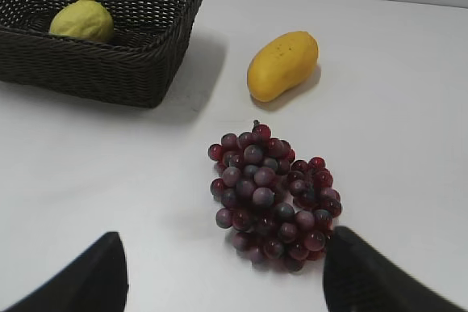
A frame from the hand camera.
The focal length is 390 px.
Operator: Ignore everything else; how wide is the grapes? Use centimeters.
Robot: It's about 11.3 centimeters across.
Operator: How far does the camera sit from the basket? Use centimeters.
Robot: The camera is 43.7 centimeters from the basket.
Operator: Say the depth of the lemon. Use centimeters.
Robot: 49.7 centimeters or so.
